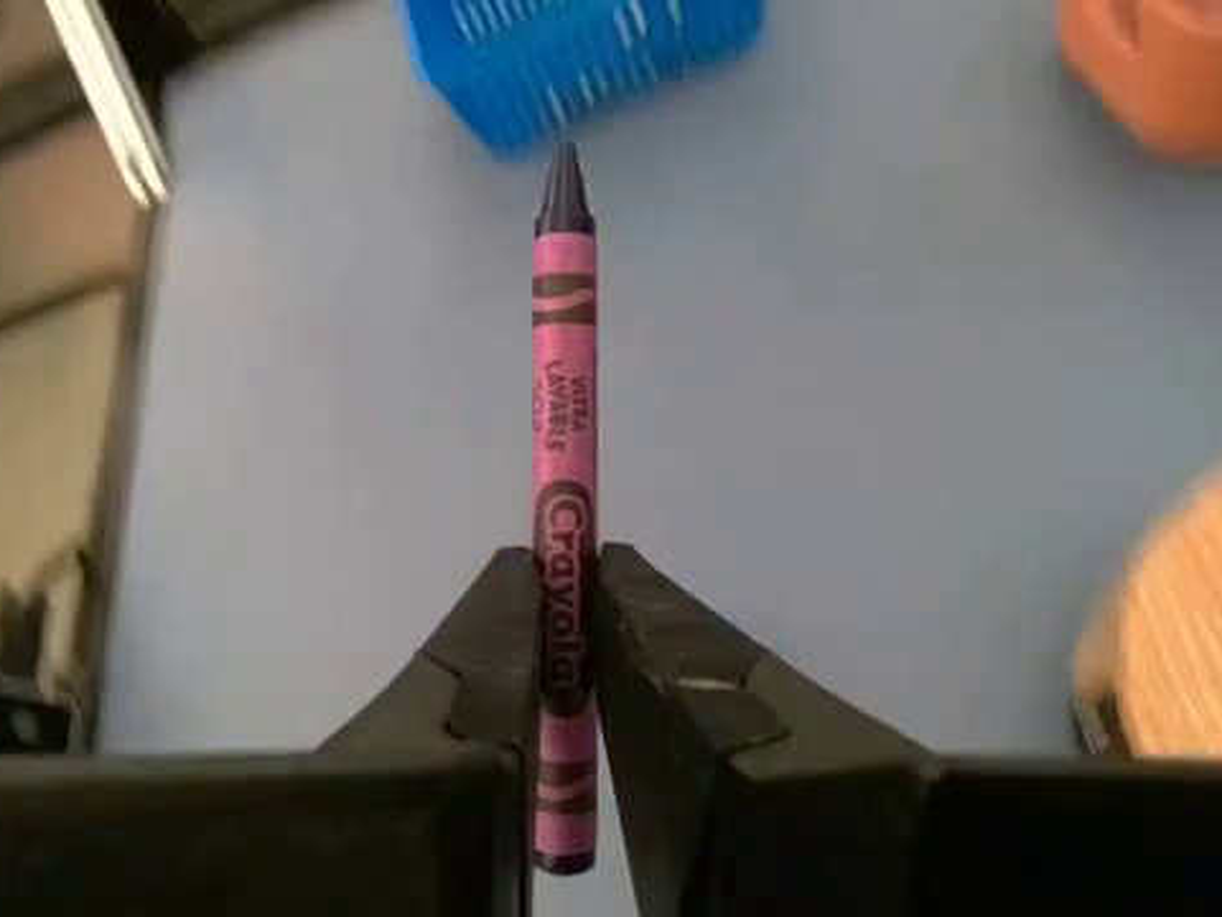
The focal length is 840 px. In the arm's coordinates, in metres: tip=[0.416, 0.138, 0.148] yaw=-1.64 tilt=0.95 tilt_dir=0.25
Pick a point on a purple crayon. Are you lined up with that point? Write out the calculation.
Purple crayon: pixel (563, 436)
Where the gripper would land if lowered straight down: (748, 774)
Offset right in the image: about 0.005 m (measured in the arm's xy plane; from this camera angle, the point appears left of the landing spot)
Offset up in the image: about 0.015 m
Image right, in the arm's axes = (cos(yaw), sin(yaw)) = (cos(-1.64), sin(-1.64)) = (-0.069, -0.998)
Image up, in the arm's axes = (-sin(yaw), cos(yaw)) = (0.998, -0.069)
Move = offset right * image right + offset up * image up = 0.005 * (-0.069, -0.998) + 0.015 * (0.998, -0.069) = (0.015, -0.006) m
Target = tip + move = (0.416, 0.138) + (0.015, -0.006) = (0.431, 0.132) m
Distance to move = sqrt(0.015^2 + (-0.006)^2) = 0.016 m
Lined up (within 0.02 m)? 0.016 < 0.02, so yes
